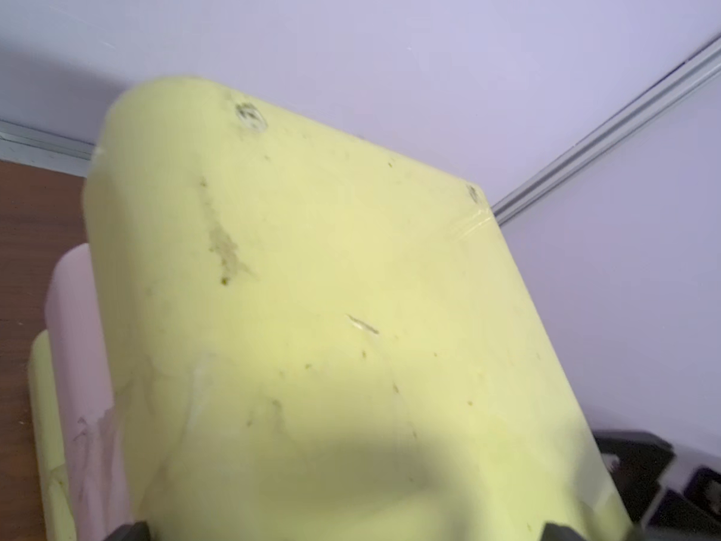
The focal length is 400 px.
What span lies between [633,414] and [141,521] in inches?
27.08

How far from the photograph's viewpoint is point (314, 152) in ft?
0.476

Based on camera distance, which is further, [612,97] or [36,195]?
[612,97]

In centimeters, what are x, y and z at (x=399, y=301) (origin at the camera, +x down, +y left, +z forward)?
(1.1, -1.3, 13.6)

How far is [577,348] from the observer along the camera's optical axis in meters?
0.644

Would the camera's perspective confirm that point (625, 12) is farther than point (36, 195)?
Yes

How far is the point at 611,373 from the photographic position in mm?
613

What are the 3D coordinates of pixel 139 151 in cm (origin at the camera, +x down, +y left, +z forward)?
(-3.0, 6.1, 10.8)

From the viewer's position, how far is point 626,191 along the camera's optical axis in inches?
24.63

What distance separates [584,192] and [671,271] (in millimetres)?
158

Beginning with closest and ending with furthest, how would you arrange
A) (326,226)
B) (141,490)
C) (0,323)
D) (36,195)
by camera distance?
(141,490) → (326,226) → (0,323) → (36,195)

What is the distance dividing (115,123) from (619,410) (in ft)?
2.299

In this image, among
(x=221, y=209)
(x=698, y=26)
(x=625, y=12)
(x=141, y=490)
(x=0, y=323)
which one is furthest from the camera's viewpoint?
(x=698, y=26)

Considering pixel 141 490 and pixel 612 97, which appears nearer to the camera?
pixel 141 490

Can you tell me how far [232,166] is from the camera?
11.7 centimetres

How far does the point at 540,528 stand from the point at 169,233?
14.1 cm

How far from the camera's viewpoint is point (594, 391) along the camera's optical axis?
0.623 meters

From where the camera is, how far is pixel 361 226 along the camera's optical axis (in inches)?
5.60

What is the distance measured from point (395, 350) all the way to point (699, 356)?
2.027 ft

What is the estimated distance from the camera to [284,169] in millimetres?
131

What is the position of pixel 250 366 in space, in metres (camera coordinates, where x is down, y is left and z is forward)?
(0.021, 0.026, 0.091)

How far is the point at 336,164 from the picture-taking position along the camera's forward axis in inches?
5.93

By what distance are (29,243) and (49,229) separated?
1.9cm
